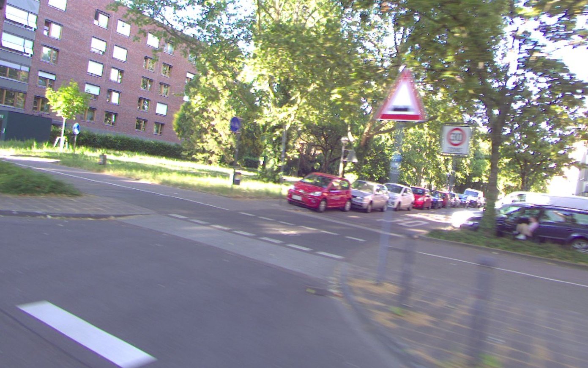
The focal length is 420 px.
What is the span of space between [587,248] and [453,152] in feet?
16.4

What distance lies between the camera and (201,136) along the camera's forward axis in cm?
4790

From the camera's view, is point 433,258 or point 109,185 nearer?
point 433,258

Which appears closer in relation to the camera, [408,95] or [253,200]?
[408,95]

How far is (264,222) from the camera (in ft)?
37.7

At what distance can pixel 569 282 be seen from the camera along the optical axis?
8143 mm

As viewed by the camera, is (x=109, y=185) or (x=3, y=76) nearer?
(x=109, y=185)

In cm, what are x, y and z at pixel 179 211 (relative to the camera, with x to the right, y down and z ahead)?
(-300, 69, 1121)

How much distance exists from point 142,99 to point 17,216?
5990 centimetres

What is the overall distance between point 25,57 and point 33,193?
4981 cm

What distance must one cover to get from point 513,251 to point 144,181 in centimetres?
1505

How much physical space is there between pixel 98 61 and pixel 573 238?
6025cm

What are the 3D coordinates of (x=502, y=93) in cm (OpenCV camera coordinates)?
(629, -263, 1212)

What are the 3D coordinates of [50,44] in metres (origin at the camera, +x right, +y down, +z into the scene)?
(-29.85, -16.50, 52.73)

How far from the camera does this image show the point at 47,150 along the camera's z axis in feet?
98.6

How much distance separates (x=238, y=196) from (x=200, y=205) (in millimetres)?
3589

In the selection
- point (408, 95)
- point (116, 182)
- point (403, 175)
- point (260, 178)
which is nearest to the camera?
point (408, 95)

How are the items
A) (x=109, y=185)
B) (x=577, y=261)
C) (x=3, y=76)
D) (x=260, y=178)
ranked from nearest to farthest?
(x=577, y=261) → (x=109, y=185) → (x=260, y=178) → (x=3, y=76)

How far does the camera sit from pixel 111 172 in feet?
67.8

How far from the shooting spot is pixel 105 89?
5931 centimetres

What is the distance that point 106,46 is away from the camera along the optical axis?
58.6 metres

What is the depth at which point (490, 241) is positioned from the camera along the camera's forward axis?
1170 cm

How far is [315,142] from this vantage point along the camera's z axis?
141ft
